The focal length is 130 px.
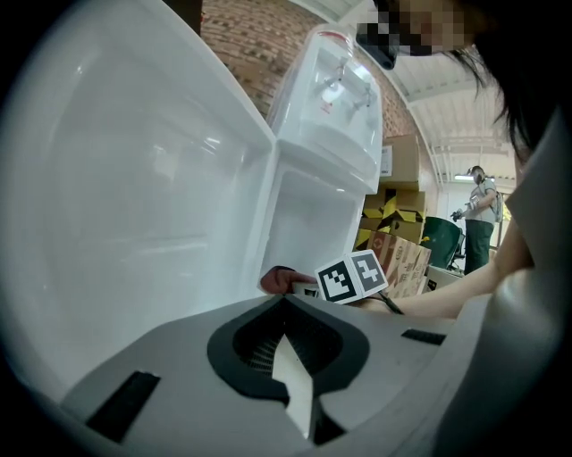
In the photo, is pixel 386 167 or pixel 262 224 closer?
pixel 262 224

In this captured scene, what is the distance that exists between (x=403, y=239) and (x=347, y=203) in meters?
0.28

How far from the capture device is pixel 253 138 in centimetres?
16.6

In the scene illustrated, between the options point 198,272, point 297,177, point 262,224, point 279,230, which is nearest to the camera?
point 198,272

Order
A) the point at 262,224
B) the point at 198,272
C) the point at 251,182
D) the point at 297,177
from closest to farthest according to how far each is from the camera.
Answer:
the point at 198,272 → the point at 251,182 → the point at 262,224 → the point at 297,177

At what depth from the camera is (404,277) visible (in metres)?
0.45

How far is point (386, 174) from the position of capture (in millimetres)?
501

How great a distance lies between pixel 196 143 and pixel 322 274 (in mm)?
245

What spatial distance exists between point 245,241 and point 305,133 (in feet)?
0.69

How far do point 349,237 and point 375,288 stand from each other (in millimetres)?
210

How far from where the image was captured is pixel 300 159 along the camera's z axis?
238 millimetres

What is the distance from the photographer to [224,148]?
15.1cm

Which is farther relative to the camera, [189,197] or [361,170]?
[361,170]

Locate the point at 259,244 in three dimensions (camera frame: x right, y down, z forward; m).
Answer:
(-0.048, 0.032, 0.243)

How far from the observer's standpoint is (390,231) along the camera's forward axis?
56.5 cm

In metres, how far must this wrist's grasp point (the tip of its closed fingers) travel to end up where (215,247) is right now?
0.13

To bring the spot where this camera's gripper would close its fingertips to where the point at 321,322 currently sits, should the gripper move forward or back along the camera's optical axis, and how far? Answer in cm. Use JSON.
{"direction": "back", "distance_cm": 4.6}

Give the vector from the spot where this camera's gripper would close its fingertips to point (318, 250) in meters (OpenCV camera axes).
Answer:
(0.109, 0.031, 0.362)

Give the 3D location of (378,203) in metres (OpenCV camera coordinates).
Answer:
(0.481, -0.125, 0.618)

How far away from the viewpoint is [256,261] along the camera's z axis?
0.794 ft

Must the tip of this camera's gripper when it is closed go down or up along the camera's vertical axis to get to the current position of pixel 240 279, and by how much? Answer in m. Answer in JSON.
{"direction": "down", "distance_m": 0.036}

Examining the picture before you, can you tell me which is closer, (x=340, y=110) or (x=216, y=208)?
(x=216, y=208)

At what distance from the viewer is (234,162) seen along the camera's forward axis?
0.17 meters

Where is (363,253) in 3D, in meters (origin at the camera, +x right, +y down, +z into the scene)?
(0.120, 0.042, 0.192)

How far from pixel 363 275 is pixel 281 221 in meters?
0.31

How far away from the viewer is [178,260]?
0.425ft

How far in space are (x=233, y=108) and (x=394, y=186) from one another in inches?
27.88
